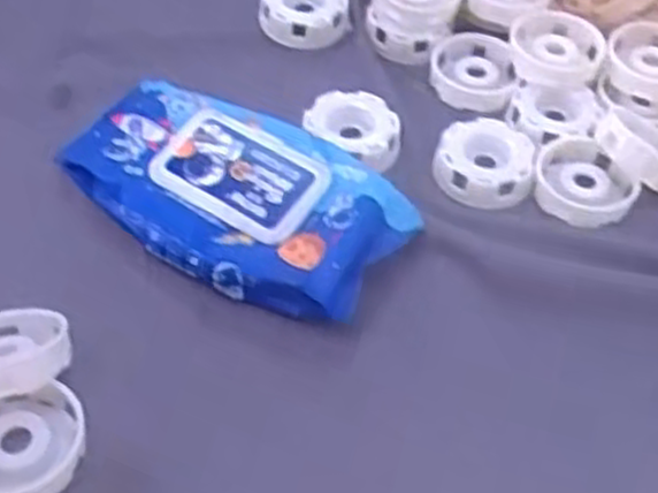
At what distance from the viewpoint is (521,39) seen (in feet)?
2.054

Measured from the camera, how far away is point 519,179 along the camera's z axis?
0.543 metres

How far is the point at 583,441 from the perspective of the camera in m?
0.454

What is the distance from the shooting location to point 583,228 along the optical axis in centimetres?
54.7

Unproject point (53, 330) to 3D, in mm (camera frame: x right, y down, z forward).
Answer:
(-140, 43, 455)

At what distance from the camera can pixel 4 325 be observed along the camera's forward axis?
1.523 ft

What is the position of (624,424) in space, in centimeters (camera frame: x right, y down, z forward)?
(15.4, 9.3, 45.7)

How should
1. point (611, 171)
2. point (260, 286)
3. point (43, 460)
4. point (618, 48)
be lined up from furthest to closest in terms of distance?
point (618, 48) > point (611, 171) > point (260, 286) > point (43, 460)

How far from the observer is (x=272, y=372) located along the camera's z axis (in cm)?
47.6

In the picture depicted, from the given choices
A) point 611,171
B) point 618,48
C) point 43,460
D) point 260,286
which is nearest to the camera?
point 43,460

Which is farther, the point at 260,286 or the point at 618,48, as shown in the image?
the point at 618,48

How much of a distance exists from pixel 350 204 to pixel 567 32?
230mm

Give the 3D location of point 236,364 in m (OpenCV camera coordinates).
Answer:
(-0.049, 0.063, 0.473)

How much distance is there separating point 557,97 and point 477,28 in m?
0.083

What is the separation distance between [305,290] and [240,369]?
0.054 meters

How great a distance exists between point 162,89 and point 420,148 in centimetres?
17.0

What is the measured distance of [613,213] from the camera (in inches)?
21.44

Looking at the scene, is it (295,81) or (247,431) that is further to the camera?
(295,81)

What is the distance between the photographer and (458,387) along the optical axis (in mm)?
476

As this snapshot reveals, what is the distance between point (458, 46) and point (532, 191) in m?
0.141

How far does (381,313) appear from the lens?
494mm

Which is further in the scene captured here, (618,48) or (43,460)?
(618,48)

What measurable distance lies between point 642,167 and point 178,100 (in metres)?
0.286
